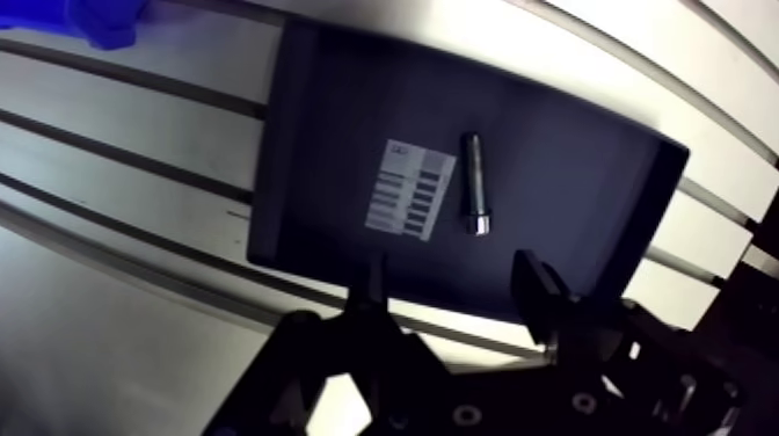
Quick check: the white printed label at pixel (407,189) wider than 2 centimetres? True or false? -> True
Could you estimate how far the bolt at pixel (474,183) is from the camera, in cm? Just the number. -> 21.7
